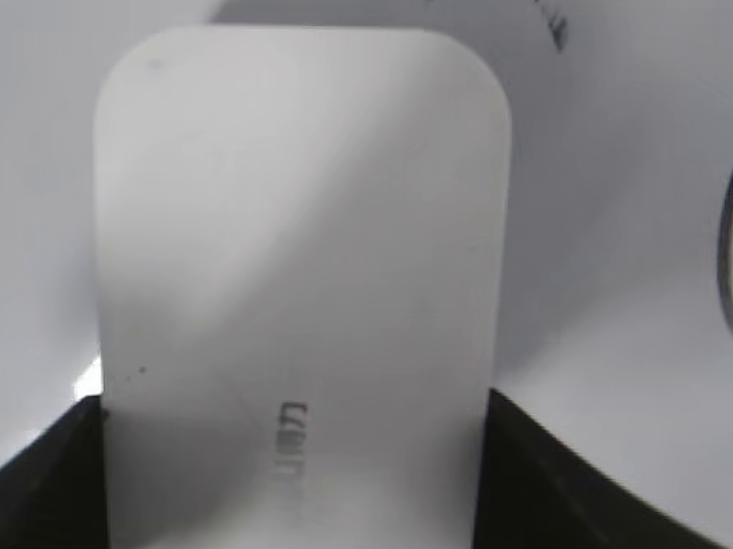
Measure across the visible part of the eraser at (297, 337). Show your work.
Actual size ≈ 5.8 cm
Endpoints: (100, 337), (493, 337)
Apparent size = 493 − 100 = 393 px
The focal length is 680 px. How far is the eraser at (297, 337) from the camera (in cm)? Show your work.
Distance from the camera = focal length × actual size / apparent size = 680 × 5.8 / 393 = 10.0 cm
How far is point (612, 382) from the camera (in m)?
0.164
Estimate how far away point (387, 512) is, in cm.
10.5
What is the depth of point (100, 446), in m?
0.103
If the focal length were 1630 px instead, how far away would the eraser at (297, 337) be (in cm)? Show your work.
Distance from the camera = focal length × actual size / apparent size = 1630 × 5.8 / 393 = 24.1 cm
